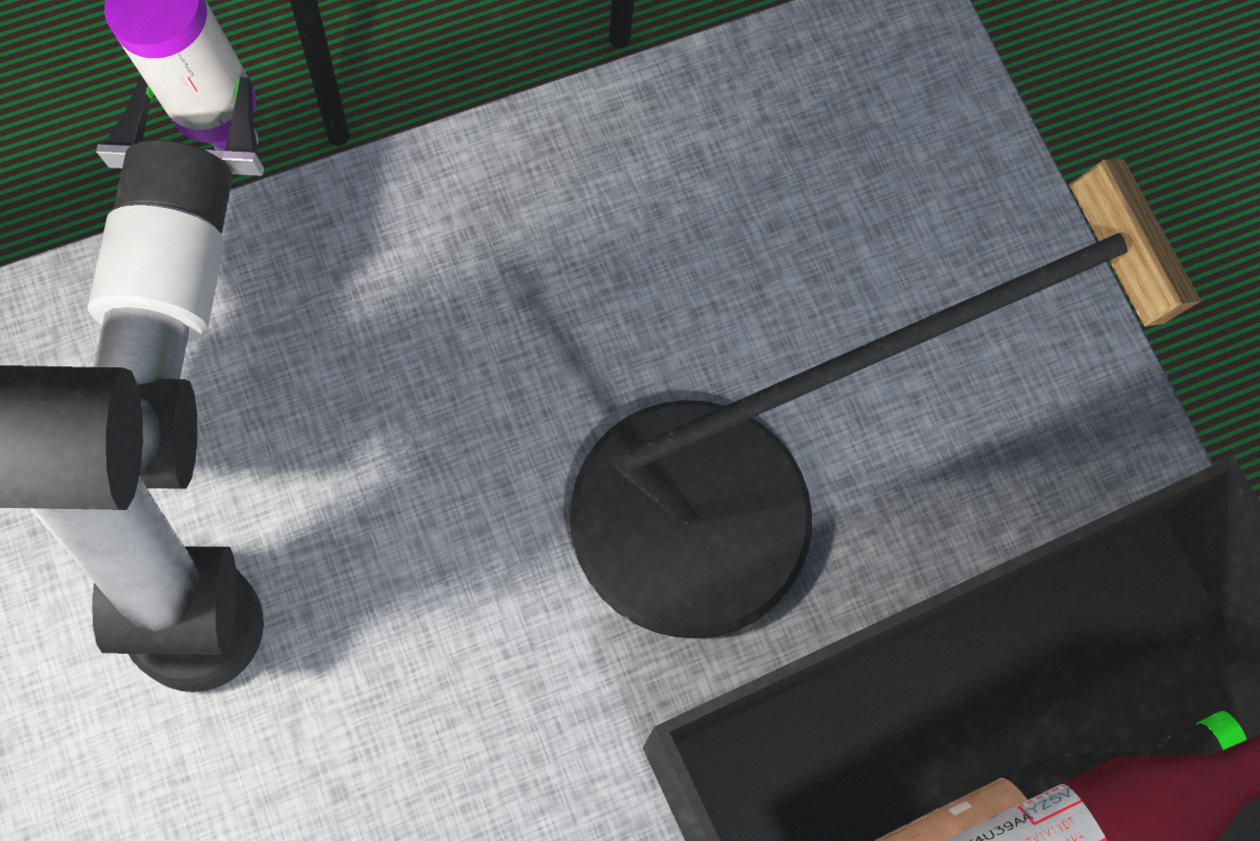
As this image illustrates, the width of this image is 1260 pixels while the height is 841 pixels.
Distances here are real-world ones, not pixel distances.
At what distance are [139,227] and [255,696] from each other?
1.024 ft

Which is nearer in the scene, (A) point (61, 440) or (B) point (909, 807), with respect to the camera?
(A) point (61, 440)

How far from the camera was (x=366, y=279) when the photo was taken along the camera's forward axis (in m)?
1.153

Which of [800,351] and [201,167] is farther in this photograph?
[800,351]

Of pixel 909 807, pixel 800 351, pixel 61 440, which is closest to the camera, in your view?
pixel 61 440

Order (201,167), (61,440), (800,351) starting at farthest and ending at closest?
(800,351), (201,167), (61,440)

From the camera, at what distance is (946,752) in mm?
1072

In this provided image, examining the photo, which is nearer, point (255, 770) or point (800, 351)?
point (255, 770)

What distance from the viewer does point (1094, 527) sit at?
3.284 feet

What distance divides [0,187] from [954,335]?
1.318 meters

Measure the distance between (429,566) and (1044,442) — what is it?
0.435 m

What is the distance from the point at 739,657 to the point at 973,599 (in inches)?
6.20

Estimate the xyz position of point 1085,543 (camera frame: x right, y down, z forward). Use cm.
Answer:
(29.3, 7.9, 105.0)

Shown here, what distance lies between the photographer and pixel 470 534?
1102 mm

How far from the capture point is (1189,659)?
109.9cm

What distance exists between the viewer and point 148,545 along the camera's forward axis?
848mm

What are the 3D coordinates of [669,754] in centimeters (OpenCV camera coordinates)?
(2.3, 19.4, 94.7)

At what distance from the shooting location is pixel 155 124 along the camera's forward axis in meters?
2.029

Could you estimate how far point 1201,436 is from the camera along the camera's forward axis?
6.484 ft

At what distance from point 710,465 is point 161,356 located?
36.6 cm

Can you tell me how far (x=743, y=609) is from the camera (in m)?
1.078

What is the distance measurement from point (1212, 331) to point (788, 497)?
3.652 feet

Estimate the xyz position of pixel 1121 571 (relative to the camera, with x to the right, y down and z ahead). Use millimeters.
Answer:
(335, 103, 1115)
